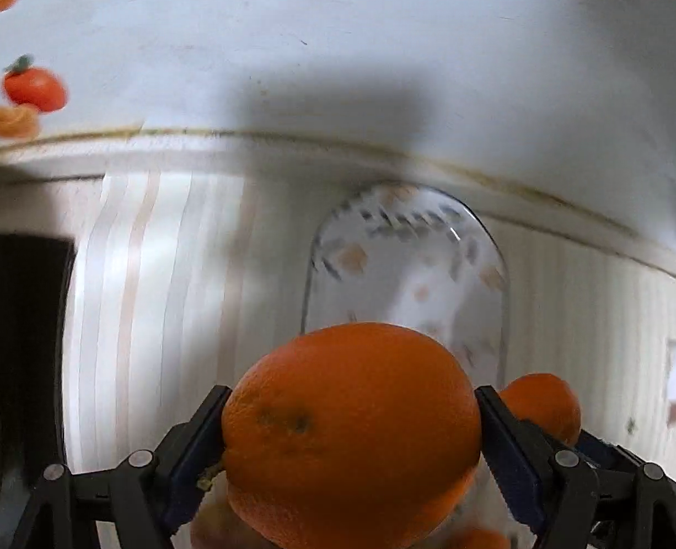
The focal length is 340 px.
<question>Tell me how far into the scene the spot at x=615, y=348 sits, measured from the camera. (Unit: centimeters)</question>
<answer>29.8</answer>
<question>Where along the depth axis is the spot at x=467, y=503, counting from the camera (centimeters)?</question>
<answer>23.2</answer>
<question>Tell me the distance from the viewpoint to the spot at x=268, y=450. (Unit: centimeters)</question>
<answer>7.9</answer>
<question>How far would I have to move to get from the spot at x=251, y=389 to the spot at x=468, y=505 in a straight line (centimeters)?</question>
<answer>26.2</answer>
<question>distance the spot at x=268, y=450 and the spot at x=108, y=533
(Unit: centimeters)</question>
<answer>26.3</answer>
